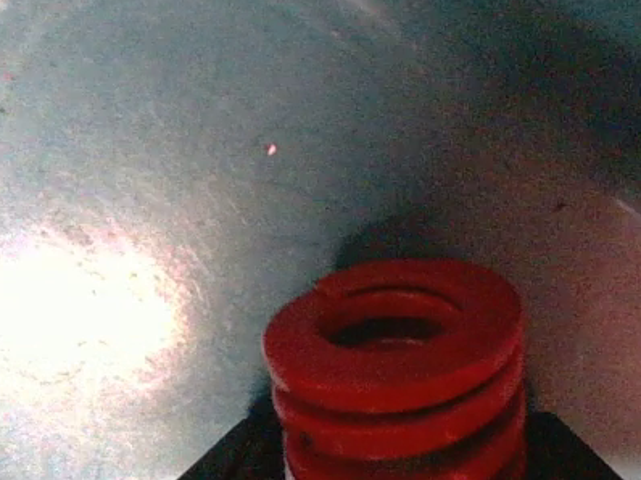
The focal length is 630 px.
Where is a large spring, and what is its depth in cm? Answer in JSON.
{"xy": [397, 361], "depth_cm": 7.1}
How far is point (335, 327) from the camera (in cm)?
8.2
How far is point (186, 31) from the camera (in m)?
0.076
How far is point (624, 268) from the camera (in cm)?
8.9
